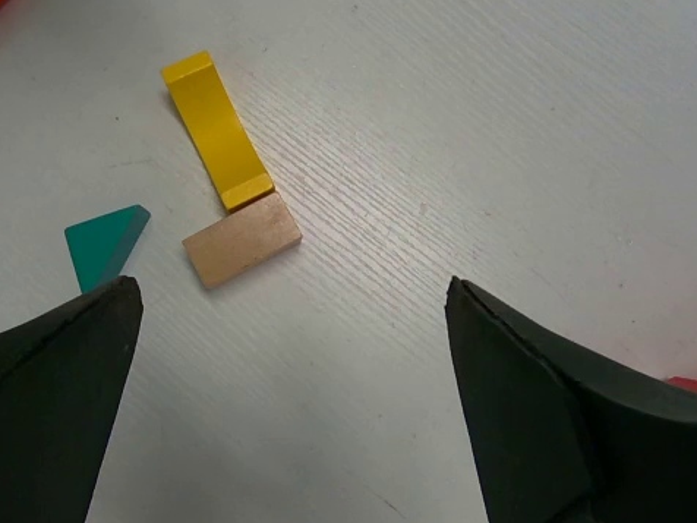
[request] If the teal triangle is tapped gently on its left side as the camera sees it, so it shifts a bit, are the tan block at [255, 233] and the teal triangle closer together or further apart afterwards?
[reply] Closer together.
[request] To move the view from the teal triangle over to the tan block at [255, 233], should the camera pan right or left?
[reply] Right.
